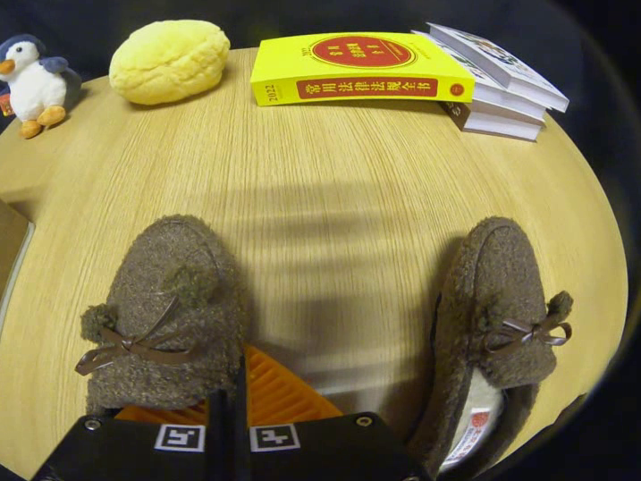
The distance between the lens and the thick yellow book at (357,69) is 27 cm.
The Euclidean distance from the yellow bun-shaped cushion at (171,61) to the plush penguin at (34,83) measures 28 cm.
The round wooden table at (329,165) sits 26 cm from the camera.
Point (413,415) appears at a camera distance of 16 cm.
The plush penguin at (34,83) appears at a camera distance of 23 cm.
Seen from the camera, point (121,113) lies at a depth of 31 cm.
Seen from the camera, the yellow bun-shaped cushion at (171,61) lies at a depth of 25 cm.
